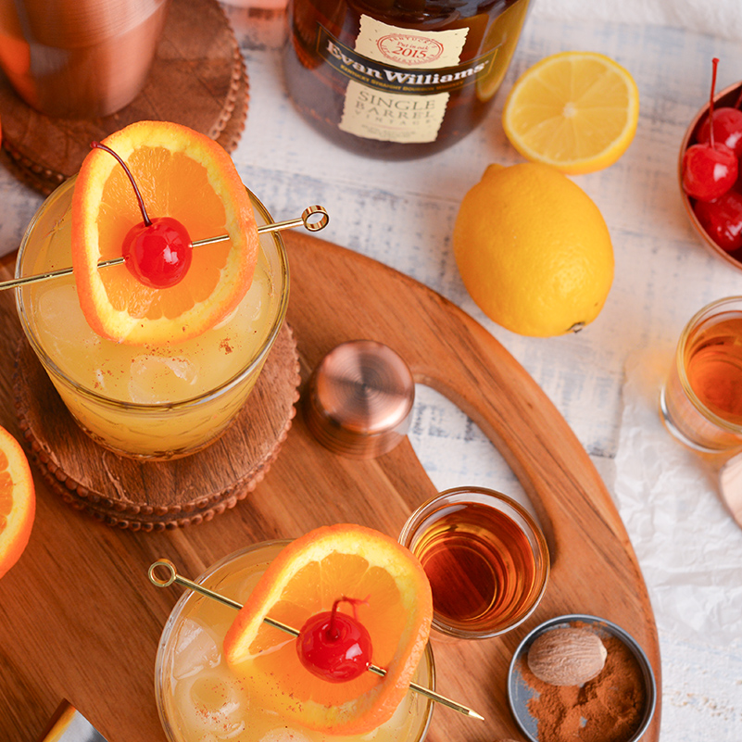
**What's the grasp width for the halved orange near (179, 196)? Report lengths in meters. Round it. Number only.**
0.07

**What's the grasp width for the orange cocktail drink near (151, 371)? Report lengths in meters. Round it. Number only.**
0.08

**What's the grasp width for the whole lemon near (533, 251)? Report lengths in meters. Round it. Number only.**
0.06

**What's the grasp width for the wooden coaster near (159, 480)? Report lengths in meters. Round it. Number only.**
0.09

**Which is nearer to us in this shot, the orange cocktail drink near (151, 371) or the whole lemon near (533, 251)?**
orange cocktail drink

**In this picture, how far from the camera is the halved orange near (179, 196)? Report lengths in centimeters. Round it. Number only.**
41

